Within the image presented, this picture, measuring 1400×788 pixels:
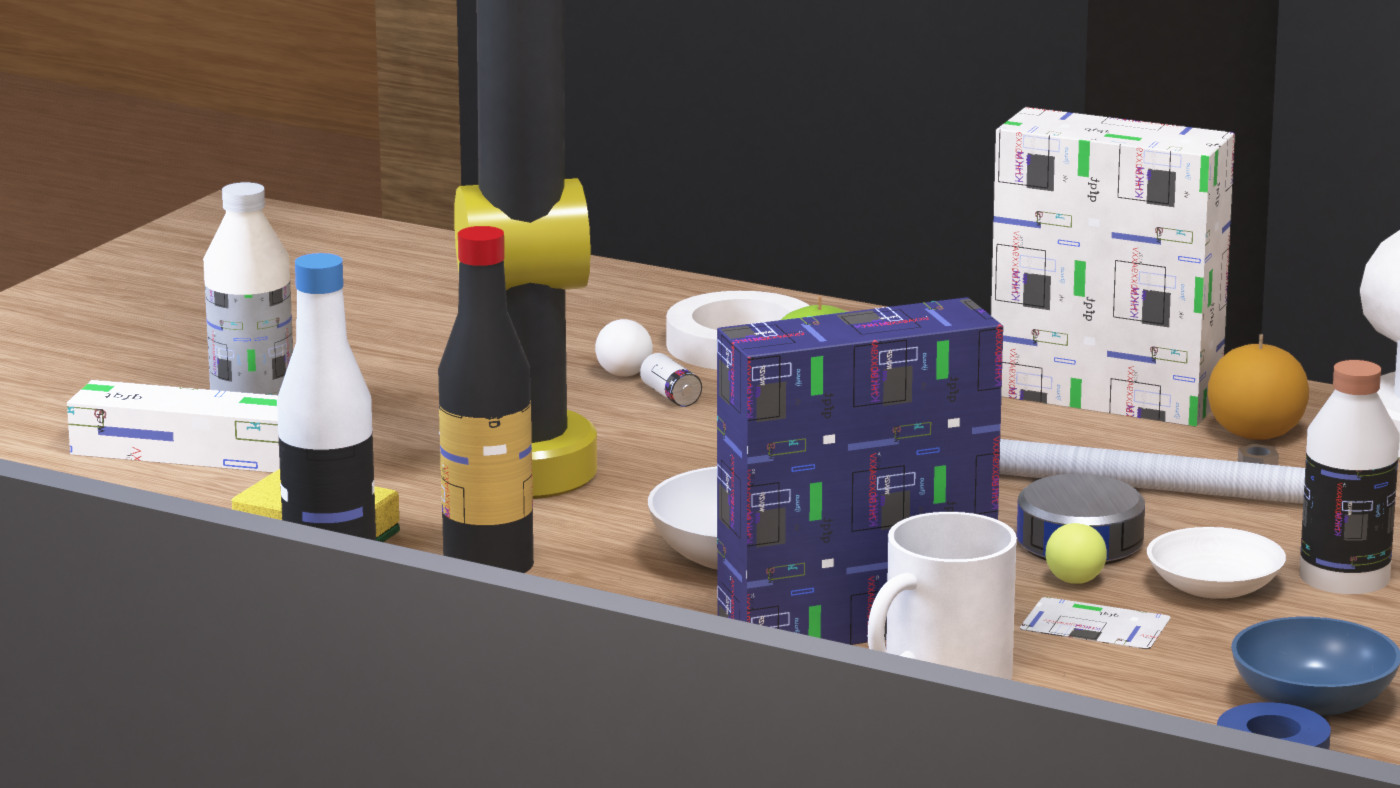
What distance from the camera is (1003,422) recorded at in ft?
9.192

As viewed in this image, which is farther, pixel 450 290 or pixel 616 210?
pixel 616 210

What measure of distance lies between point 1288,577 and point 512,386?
52.6 cm

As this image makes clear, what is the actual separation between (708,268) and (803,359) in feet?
4.256

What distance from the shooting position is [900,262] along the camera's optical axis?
354.7cm

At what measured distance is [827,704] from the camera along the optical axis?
1935 mm

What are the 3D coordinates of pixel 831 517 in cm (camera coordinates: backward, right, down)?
(-240.2, 8.2, 7.7)

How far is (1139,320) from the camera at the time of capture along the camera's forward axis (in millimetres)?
2783

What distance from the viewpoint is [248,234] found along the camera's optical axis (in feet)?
9.039

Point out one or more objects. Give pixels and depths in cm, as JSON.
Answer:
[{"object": "card", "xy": [1095, 623], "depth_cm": 246.7}, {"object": "ball", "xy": [623, 347], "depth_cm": 286.6}]

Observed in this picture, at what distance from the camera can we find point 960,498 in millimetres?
2429

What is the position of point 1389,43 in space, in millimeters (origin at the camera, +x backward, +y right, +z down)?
(-3774, 675, -343)

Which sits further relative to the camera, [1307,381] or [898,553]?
[1307,381]

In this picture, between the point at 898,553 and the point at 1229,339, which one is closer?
the point at 898,553

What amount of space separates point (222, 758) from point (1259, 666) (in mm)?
656

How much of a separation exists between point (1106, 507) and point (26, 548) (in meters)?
0.758

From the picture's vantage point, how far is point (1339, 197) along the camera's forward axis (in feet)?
12.634

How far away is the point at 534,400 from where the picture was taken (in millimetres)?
2660
